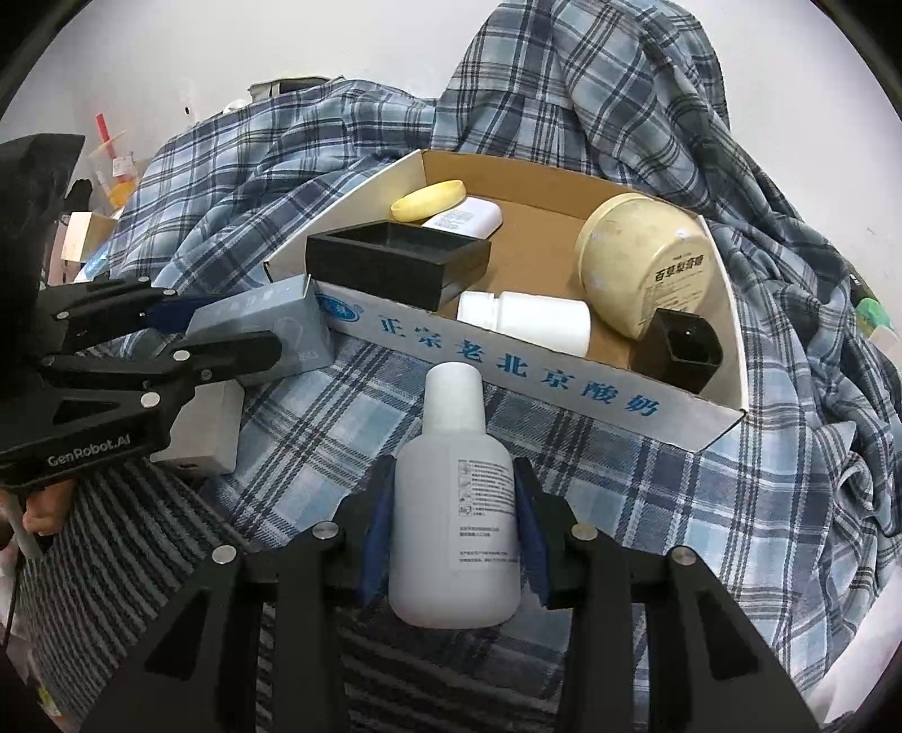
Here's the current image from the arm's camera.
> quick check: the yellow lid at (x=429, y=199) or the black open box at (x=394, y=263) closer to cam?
The black open box is closer.
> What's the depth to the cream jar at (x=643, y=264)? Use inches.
Around 4.9 in.
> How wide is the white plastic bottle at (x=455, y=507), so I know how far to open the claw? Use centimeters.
I'd put it at 3.6 cm.
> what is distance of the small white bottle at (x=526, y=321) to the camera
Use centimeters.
The small white bottle at (x=526, y=321) sits about 14.0 cm away.
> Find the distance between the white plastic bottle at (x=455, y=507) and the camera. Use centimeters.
8.8 cm or so.
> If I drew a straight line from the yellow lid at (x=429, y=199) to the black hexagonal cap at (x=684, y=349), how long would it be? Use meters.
Roughly 0.196 m in a straight line.
